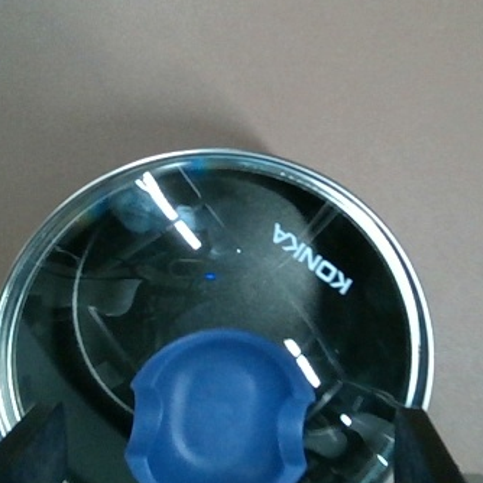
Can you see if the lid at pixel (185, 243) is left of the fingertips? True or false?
true
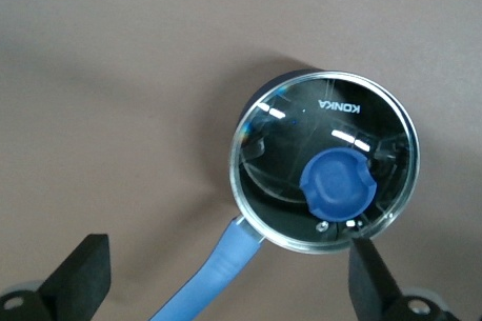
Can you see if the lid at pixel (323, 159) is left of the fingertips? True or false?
false
